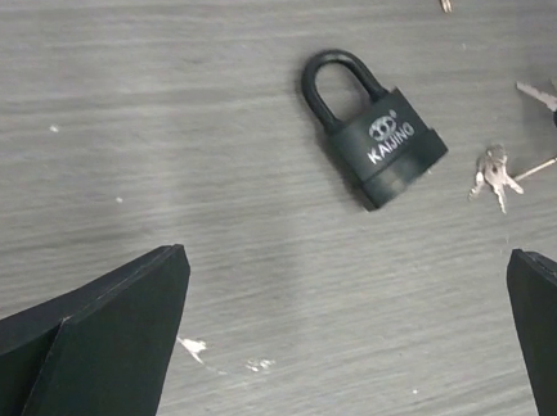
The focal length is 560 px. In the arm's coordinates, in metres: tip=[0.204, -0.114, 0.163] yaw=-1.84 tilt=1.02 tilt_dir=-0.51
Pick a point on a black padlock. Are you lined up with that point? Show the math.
Black padlock: pixel (385, 144)
Where the gripper would land, going straight down: (243, 253)
Gap right in the image: about 0.070 m
Gap up in the image: about 0.059 m
Image right, in the arm's axes = (cos(yaw), sin(yaw)) = (cos(-1.84), sin(-1.84)) = (-0.266, -0.964)
Image up, in the arm's axes = (-sin(yaw), cos(yaw)) = (0.964, -0.266)
Move = gap right * image right + gap up * image up = 0.070 * (-0.266, -0.964) + 0.059 * (0.964, -0.266) = (0.038, -0.083) m
Goal = tip + move = (0.204, -0.114) + (0.038, -0.083) = (0.242, -0.197) m
Distance to move = sqrt(0.038^2 + (-0.083)^2) = 0.091 m
Lined up (within 0.02 m)? 0.091 >= 0.02, so no
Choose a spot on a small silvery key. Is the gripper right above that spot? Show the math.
Small silvery key: pixel (494, 179)
Where the gripper would land, going straight down: (243, 253)
Gap right in the image: about 0.156 m
Gap up in the image: about 0.046 m
Image right, in the arm's axes = (cos(yaw), sin(yaw)) = (cos(-1.84), sin(-1.84)) = (-0.266, -0.964)
Image up, in the arm's axes = (-sin(yaw), cos(yaw)) = (0.964, -0.266)
Move = gap right * image right + gap up * image up = 0.156 * (-0.266, -0.964) + 0.046 * (0.964, -0.266) = (0.003, -0.163) m
Goal = tip + move = (0.204, -0.114) + (0.003, -0.163) = (0.207, -0.277) m
Distance to move = sqrt(0.003^2 + (-0.163)^2) = 0.163 m
Lined up (within 0.02 m)? 0.163 >= 0.02, so no
